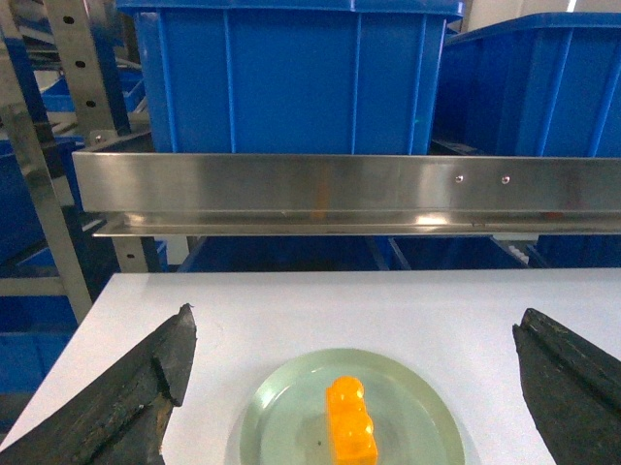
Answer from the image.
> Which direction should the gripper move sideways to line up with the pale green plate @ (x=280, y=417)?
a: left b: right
a
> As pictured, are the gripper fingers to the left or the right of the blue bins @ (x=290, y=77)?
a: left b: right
b
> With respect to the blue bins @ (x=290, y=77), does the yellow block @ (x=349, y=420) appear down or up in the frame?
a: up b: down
b
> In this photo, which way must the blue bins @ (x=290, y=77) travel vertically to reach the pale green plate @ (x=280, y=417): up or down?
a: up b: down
b
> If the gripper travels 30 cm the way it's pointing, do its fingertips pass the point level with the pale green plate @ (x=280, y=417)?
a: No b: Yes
b
